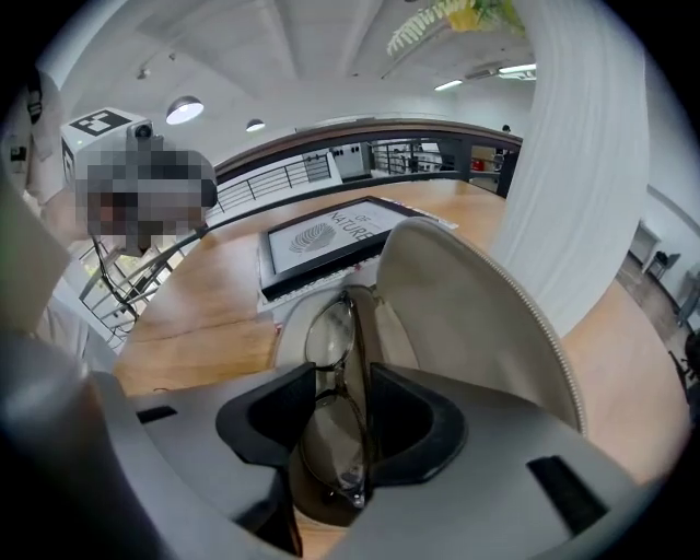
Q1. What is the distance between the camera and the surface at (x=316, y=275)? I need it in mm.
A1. 152

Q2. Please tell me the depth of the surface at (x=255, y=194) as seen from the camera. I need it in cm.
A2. 519

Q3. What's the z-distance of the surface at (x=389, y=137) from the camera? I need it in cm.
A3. 51

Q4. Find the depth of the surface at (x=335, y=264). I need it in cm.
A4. 16

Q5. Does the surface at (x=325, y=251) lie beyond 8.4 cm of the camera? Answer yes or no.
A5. Yes.

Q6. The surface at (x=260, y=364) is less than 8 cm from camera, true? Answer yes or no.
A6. No.

